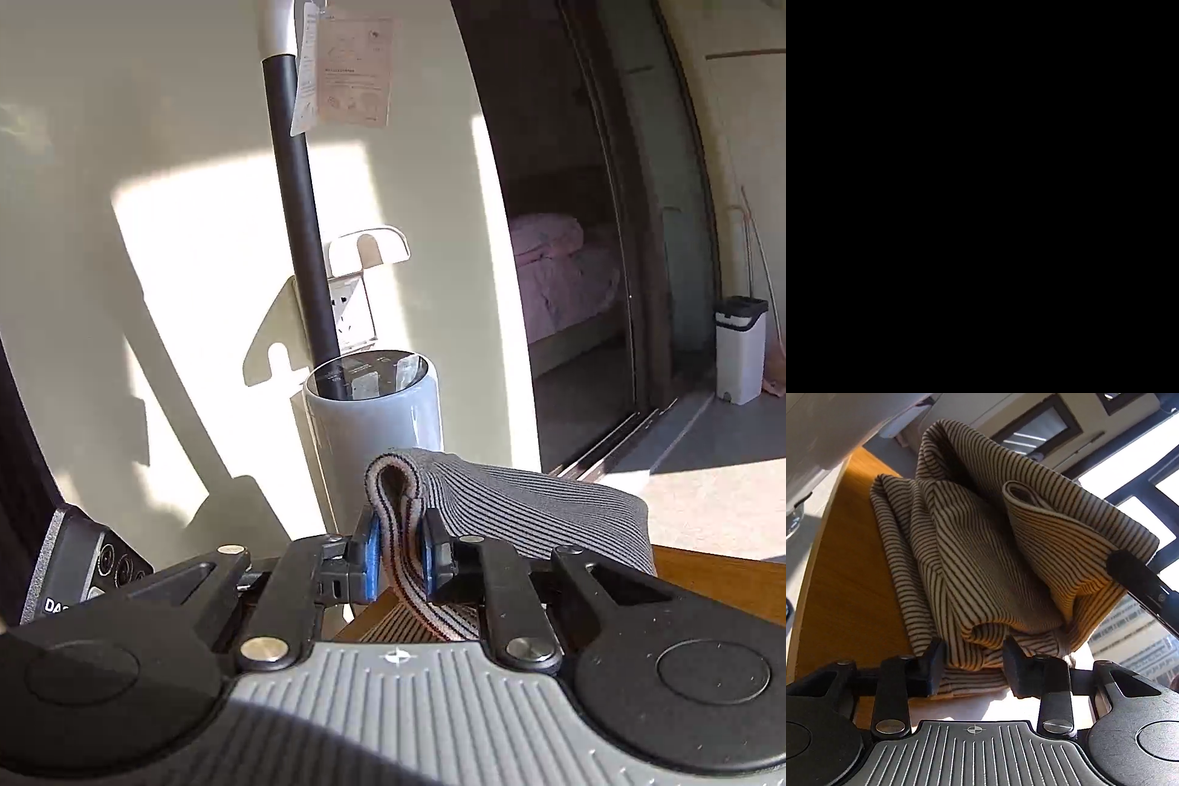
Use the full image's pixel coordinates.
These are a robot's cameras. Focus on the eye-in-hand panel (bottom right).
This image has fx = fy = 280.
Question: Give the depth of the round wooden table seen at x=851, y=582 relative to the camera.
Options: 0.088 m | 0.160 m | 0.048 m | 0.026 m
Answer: 0.160 m

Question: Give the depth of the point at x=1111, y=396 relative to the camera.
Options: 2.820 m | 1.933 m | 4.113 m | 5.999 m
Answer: 1.933 m

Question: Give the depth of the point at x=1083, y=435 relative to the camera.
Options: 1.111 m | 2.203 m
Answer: 2.203 m

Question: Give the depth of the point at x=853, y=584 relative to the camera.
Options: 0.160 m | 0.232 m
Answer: 0.160 m

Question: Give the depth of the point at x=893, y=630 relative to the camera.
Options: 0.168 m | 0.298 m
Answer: 0.168 m

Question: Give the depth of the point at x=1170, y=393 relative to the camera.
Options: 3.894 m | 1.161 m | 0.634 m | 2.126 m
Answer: 1.161 m

